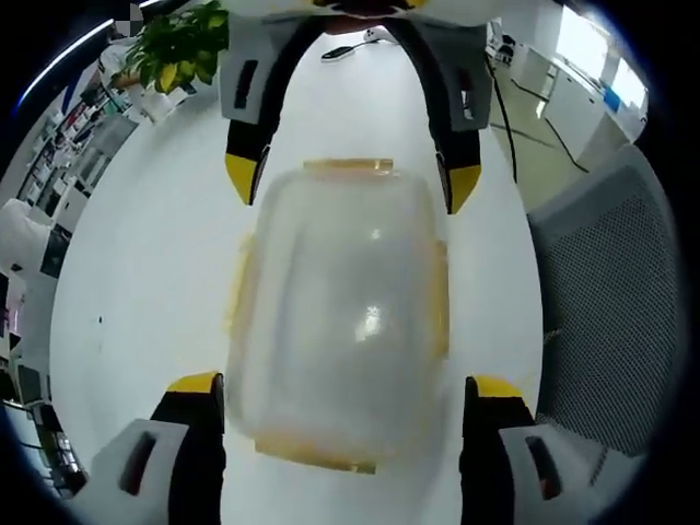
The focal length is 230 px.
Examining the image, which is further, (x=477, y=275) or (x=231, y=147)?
(x=477, y=275)

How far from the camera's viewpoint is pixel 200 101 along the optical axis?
41.7 cm

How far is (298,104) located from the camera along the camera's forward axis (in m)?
0.305

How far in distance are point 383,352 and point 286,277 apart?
0.103m

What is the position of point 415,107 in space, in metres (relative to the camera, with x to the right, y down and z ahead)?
(0.102, -0.243, 0.273)

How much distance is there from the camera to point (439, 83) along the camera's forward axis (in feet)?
0.240

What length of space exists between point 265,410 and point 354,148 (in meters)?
0.285

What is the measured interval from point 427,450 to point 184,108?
2.872ft

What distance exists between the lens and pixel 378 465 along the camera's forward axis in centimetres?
13.3

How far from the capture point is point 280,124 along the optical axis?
287 mm

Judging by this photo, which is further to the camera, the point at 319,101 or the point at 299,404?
the point at 319,101

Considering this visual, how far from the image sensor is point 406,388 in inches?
6.09

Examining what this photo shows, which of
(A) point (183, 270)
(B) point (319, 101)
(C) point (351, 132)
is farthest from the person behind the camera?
(B) point (319, 101)

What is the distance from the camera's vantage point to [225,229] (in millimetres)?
225

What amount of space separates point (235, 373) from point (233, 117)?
18.9 cm

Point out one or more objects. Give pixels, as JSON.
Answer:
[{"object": "white table", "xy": [142, 273]}, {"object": "grey mesh chair", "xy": [613, 296]}, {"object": "potted plant", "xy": [181, 50]}, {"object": "clear plastic container", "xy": [339, 312]}]

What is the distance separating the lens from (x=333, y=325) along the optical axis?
0.585 ft

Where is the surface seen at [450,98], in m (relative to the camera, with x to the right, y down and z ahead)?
(0.047, -0.079, 0.077)
